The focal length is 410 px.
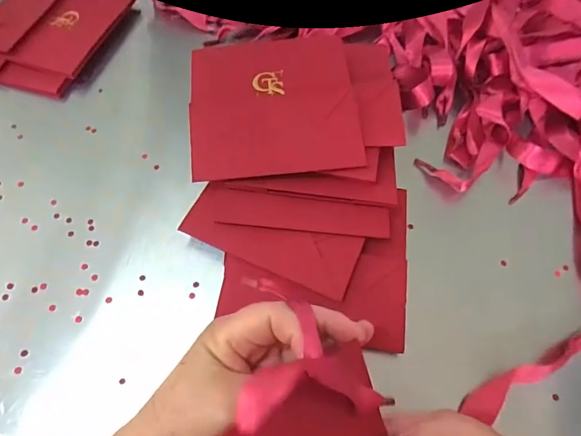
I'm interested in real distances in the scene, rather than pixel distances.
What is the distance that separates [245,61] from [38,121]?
0.719 ft

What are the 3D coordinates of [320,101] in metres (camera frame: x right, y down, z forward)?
(0.025, -0.100, 0.351)

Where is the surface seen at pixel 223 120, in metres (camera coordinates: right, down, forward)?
(-0.057, -0.083, 0.347)

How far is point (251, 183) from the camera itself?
0.334m

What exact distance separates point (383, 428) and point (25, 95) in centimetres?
45.1

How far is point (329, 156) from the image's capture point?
337mm

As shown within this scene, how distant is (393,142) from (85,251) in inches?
10.70

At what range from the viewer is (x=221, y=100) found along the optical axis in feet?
1.157

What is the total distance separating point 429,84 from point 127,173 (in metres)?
0.292

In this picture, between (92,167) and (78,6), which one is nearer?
(92,167)

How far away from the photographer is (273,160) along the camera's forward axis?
340 mm

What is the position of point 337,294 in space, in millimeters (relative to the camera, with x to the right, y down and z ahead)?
(35, 56, 304)

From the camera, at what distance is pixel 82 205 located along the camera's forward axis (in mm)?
359

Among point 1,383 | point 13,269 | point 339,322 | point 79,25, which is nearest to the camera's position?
point 339,322

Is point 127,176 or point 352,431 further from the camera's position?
point 127,176

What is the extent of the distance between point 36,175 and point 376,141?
308mm

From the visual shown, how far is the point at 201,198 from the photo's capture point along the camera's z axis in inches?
13.33

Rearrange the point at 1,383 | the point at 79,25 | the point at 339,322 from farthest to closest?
the point at 79,25 > the point at 1,383 > the point at 339,322

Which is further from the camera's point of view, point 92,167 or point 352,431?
point 92,167

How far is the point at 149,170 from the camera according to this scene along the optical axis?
1.230 ft

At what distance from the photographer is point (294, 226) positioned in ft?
1.066

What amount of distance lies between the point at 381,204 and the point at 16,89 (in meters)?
0.389

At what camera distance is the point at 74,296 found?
0.319 meters
